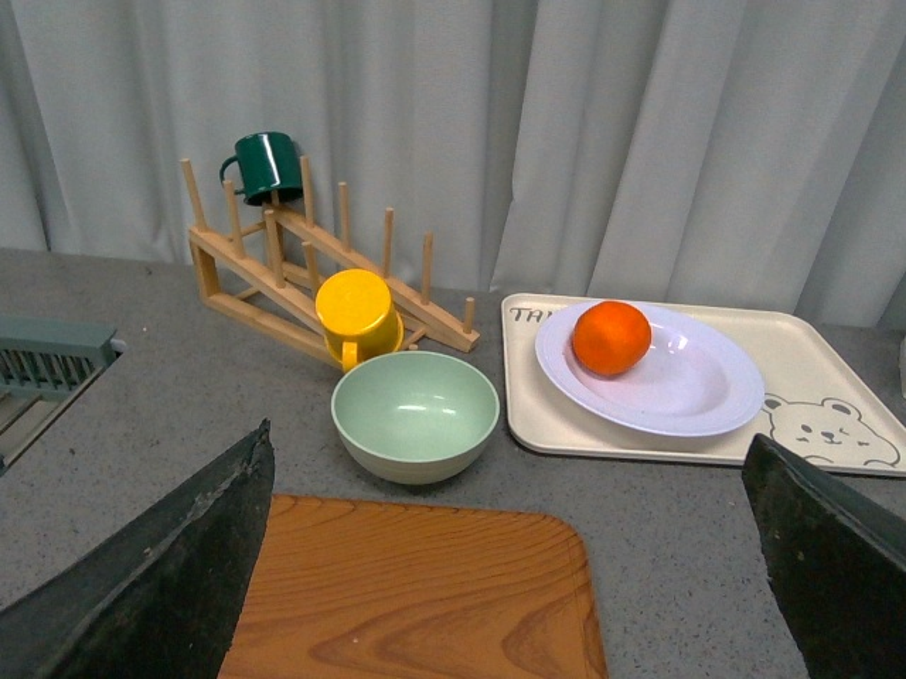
### How should the jaws travel relative to themselves to get to the wooden board at column 426, row 586, in inches?
I'd say 1.1 inches to the left, 10.1 inches down and 6.5 inches forward.

### Would a 7 inches advance of the TCP along its approach vector fall short of the pale-green bowl at column 414, row 413? True or false?
True.

### On which side, left or right, of the fingers is the pale-green bowl at column 414, row 413?
Pretty sure it's left.

### sideways offset the yellow cup at column 357, row 316 vs gripper
I need it in inches.
From here, 3.7 inches to the left.

